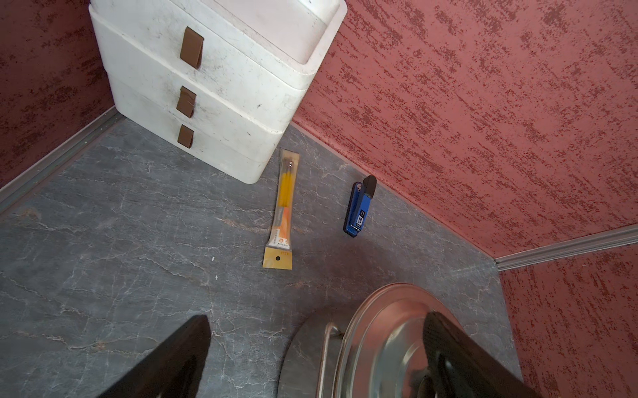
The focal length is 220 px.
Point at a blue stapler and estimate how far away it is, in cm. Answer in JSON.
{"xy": [362, 194], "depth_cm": 54.6}
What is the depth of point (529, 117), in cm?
46.9
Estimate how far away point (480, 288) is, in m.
0.698
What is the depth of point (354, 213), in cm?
52.4
